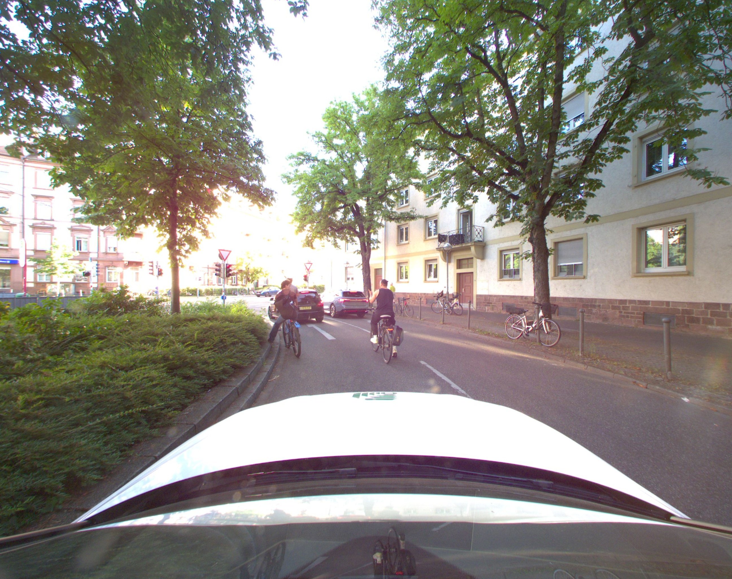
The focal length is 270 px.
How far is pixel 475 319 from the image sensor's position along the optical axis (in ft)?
40.4

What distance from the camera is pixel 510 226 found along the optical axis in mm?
14353

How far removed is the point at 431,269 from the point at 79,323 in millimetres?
18510

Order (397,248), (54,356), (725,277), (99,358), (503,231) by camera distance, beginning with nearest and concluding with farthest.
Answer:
(99,358) < (54,356) < (725,277) < (503,231) < (397,248)

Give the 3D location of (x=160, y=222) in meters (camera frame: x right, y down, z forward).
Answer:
(-7.91, -2.42, 10.28)

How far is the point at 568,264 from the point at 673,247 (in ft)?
10.4

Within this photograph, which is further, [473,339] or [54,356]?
[473,339]

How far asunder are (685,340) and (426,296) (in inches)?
537

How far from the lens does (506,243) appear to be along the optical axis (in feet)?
47.8

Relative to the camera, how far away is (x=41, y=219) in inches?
1285

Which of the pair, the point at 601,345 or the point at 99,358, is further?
the point at 601,345

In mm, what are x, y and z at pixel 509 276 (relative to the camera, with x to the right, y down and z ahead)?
(7372, -577, 14623)

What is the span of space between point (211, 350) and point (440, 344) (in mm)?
5519

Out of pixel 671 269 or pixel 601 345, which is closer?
pixel 601 345

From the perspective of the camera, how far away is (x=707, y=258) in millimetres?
7671

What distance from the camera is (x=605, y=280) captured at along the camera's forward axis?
1029 cm

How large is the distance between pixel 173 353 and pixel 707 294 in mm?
12696

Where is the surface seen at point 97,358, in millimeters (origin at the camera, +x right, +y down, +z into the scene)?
(-3185, 813, 3182)

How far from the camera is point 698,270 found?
784 centimetres

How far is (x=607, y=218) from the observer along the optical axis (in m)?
10.2

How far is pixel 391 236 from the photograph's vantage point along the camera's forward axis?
23234mm

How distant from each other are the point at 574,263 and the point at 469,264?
23.7 ft

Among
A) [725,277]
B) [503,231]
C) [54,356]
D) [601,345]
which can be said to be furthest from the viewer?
[503,231]
